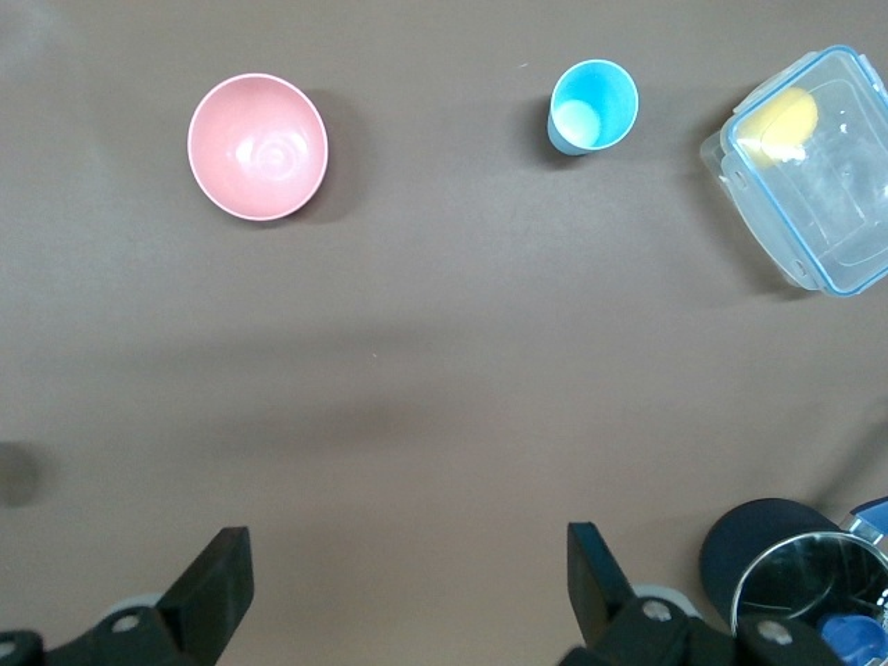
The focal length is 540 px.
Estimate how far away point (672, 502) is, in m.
0.60
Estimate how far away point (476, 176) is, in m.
0.56
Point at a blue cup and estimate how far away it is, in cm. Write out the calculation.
Pixel: (593, 110)
Endpoints: (593, 60), (593, 150)
Apparent span = 150 - 60 = 90 px
True span ≈ 8.9 cm
Depth = focal length · true span / apparent span = 540 · 8.9 / 90 = 53.4 cm
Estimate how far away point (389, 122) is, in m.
0.55
